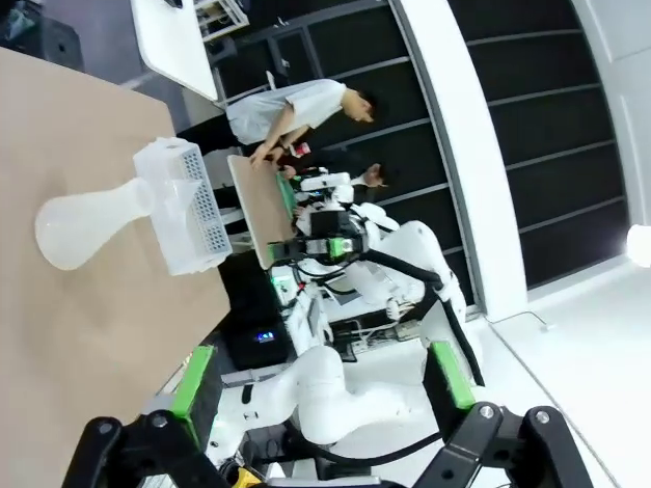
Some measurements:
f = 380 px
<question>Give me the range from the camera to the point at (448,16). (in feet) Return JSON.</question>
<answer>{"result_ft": 13.7}</answer>
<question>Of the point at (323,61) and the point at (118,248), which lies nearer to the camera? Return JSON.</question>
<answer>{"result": "point at (118,248)"}</answer>
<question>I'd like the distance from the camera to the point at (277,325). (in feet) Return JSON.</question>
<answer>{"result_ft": 8.9}</answer>
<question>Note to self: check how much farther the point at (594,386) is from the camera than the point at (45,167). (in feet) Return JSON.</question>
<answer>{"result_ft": 7.4}</answer>
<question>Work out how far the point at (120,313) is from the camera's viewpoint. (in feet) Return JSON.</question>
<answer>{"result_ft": 1.8}</answer>
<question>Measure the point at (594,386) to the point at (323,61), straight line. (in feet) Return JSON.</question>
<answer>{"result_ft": 16.6}</answer>
